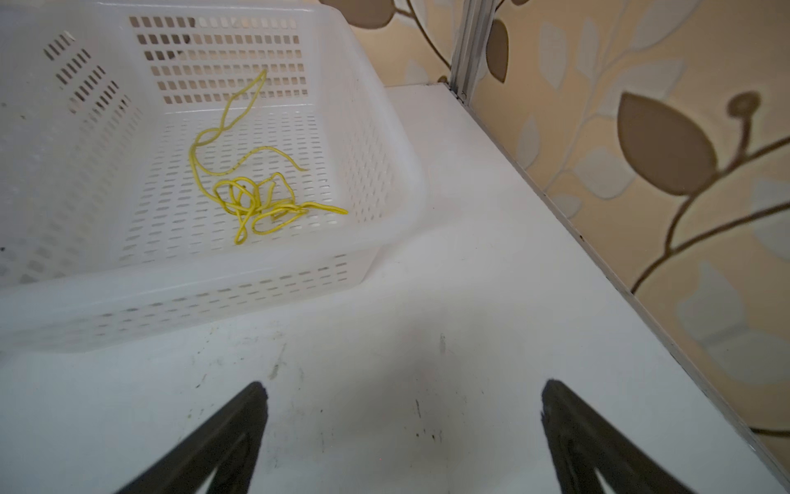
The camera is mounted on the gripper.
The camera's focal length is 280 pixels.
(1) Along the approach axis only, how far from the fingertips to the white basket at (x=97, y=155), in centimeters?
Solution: 18
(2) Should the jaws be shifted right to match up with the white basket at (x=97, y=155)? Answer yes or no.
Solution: no
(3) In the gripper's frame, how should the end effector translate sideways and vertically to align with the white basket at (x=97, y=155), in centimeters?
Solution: 26 to the left, 4 up
